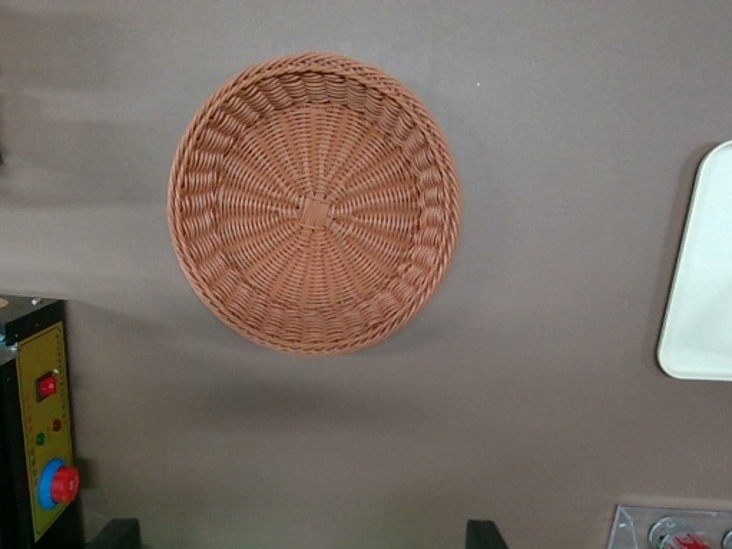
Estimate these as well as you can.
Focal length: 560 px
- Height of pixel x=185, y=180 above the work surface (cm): 5
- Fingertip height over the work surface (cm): 48
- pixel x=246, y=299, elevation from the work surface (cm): 3
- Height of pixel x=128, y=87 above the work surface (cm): 0
